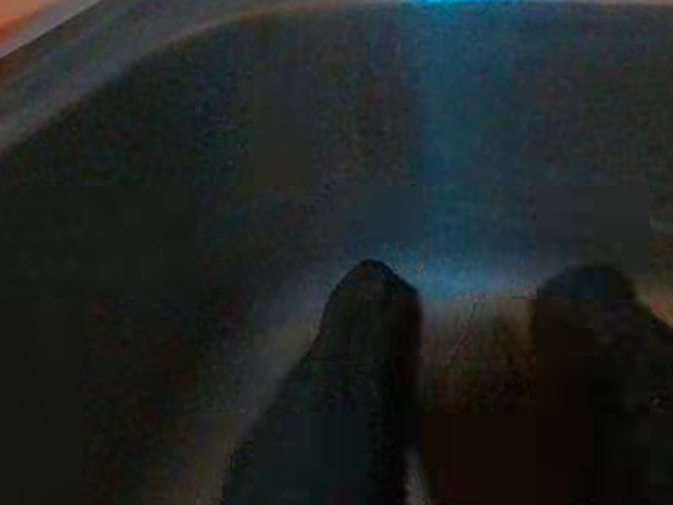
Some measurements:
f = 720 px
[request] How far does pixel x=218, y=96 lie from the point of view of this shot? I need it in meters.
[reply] Around 0.304 m.
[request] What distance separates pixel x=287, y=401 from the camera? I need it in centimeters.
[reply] The camera is 6.8 cm from pixel x=287, y=401.
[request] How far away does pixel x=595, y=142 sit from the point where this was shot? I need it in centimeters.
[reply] Somewhere near 32.8 cm.
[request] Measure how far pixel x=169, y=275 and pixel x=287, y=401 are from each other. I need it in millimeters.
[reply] Around 233 mm.
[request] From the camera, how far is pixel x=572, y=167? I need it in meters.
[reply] The camera is 0.337 m from pixel x=572, y=167.
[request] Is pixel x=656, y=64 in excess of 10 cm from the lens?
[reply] Yes.
